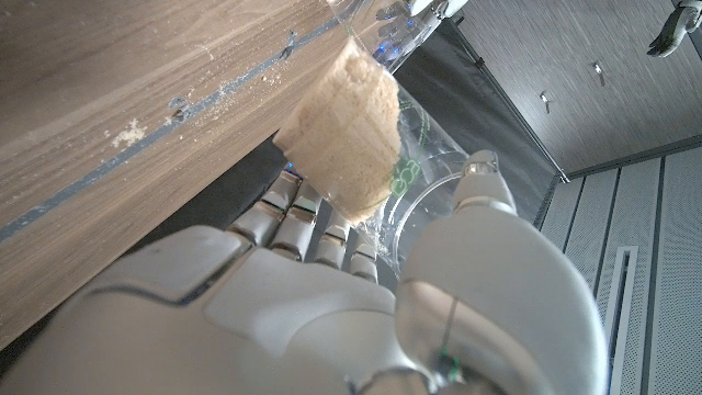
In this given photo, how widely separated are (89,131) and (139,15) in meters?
0.103

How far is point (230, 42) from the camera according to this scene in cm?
25.2

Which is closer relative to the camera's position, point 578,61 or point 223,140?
point 223,140

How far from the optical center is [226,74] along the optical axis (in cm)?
28.5

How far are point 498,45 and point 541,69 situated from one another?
0.330m

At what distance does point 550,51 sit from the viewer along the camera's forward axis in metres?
1.611

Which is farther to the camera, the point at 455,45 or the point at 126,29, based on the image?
the point at 455,45

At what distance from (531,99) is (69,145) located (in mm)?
2370

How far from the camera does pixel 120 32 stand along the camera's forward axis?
16.4 centimetres

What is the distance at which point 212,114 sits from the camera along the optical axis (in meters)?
0.327

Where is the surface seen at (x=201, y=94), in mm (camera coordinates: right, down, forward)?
(-175, -117, 278)

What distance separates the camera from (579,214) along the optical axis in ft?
5.696

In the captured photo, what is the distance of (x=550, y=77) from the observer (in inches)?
66.84

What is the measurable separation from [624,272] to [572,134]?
1012 millimetres

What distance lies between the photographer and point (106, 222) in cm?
32.3

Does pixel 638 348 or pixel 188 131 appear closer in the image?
pixel 188 131

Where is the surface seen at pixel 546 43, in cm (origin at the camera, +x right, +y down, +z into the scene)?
(125.5, -98.6, 159.6)
